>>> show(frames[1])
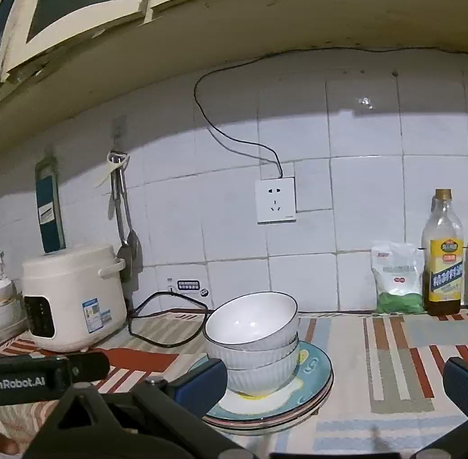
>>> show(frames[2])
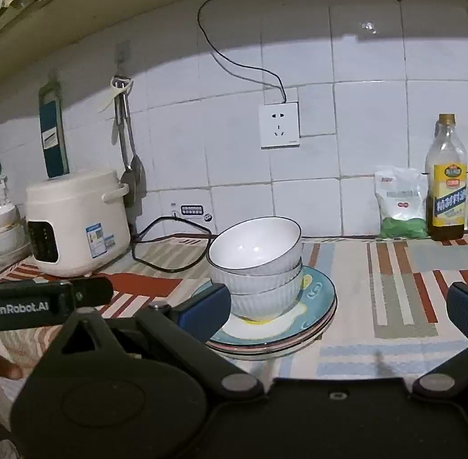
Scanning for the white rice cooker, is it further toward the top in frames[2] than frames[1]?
yes
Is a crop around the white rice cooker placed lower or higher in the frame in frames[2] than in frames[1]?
higher
